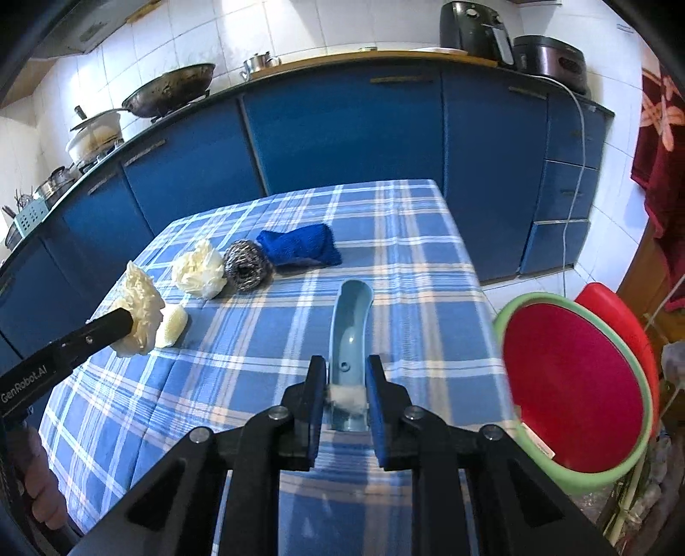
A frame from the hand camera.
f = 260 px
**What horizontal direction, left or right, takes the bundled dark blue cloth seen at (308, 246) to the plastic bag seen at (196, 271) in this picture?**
left

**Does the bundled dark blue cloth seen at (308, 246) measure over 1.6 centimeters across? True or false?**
true

